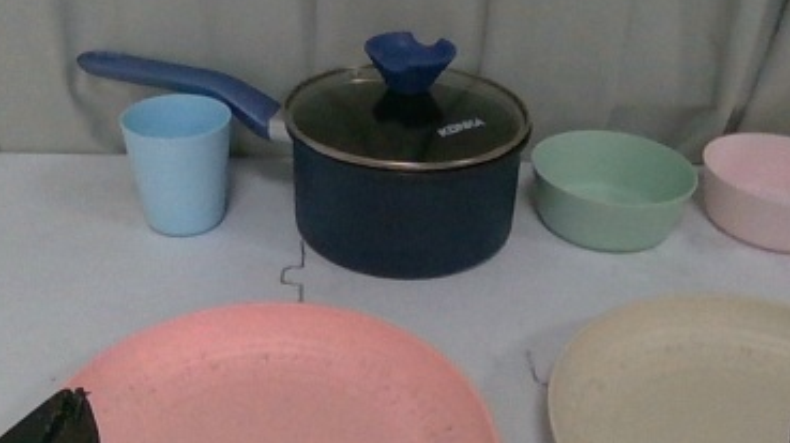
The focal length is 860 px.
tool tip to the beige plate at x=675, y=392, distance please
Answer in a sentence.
From the fingertips, the distance to the beige plate at x=675, y=392 comes to 16.5 inches.
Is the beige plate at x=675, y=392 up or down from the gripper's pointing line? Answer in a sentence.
To aim directly at the beige plate at x=675, y=392, the end effector must shift, in its own frame, down.
